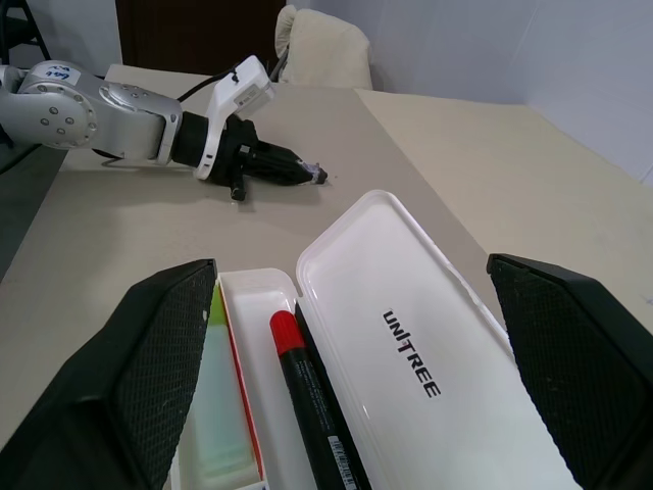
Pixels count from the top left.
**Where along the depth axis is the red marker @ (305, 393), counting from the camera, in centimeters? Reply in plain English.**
Measured from the camera, the red marker @ (305, 393) is 21.5 centimeters away.

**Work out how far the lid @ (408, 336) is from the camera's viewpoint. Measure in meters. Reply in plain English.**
Along the camera's viewing axis, the lid @ (408, 336) is 0.217 meters out.

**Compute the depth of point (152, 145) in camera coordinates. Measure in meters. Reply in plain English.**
Seen from the camera, point (152, 145) lies at a depth of 0.350 meters.

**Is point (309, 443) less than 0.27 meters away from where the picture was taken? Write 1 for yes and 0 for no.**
1

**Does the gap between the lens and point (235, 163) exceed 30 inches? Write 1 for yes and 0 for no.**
0

